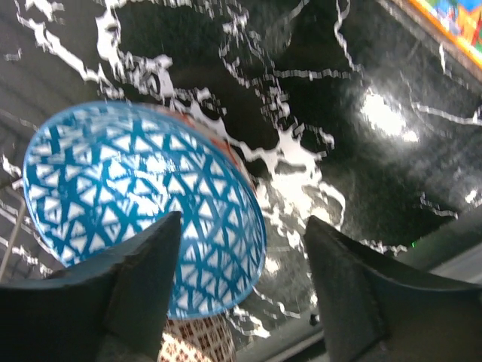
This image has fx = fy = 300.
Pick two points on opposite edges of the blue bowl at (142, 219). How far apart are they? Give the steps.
Physical span ≈ 11.3 cm
Edges: (28, 147), (263, 263)
Span in pixels = √((263 - 28)² + (263 - 147)²) = 262 px
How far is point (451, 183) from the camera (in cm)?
15.5
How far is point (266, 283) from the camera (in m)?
0.216
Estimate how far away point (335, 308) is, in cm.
9.9
